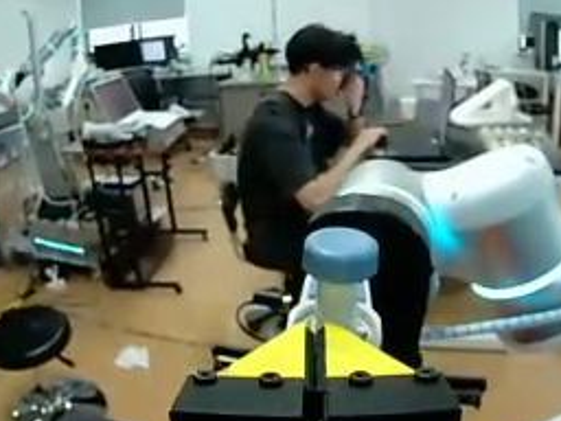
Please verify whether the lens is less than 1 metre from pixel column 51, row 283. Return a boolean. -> False
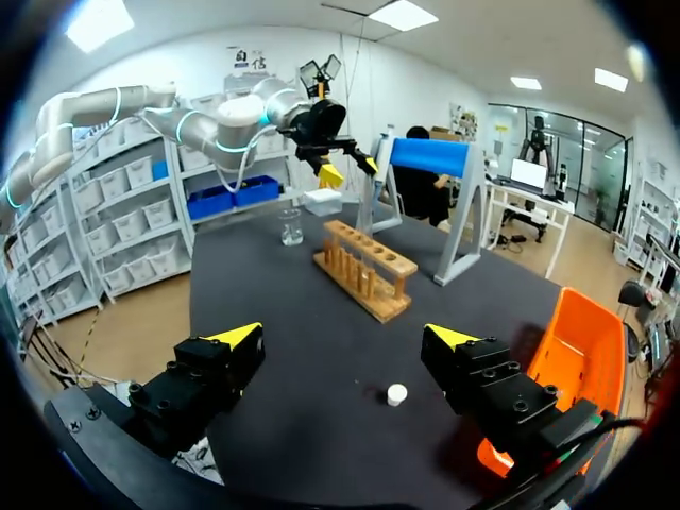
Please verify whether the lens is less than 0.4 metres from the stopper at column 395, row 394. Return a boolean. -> True
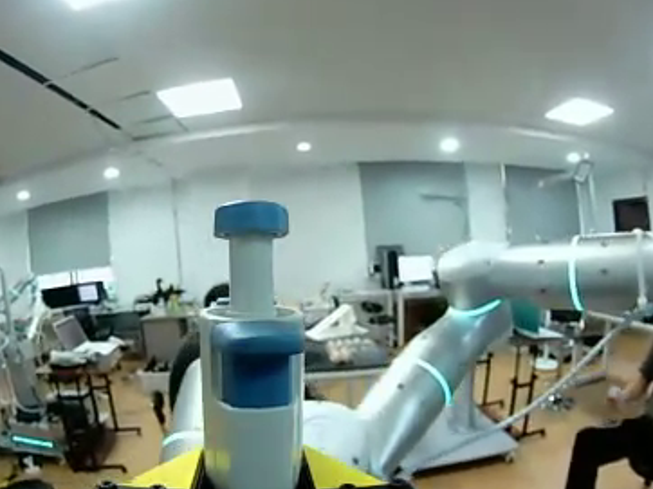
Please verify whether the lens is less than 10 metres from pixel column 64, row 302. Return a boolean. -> True
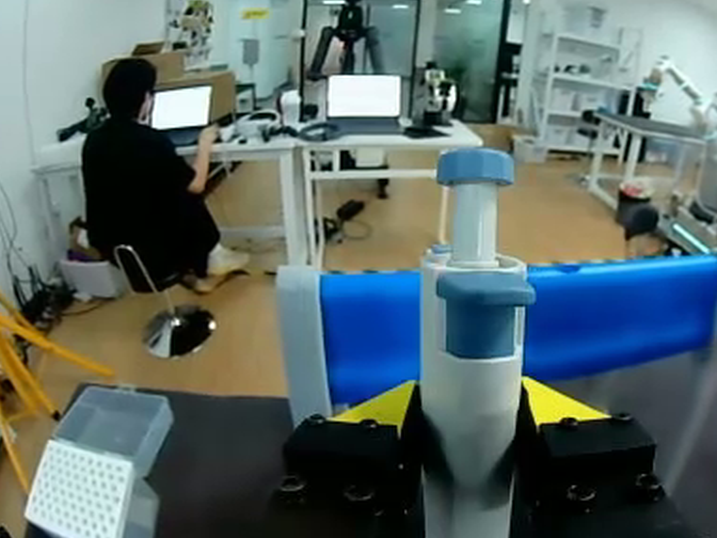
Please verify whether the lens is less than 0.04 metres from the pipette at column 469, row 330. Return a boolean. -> False
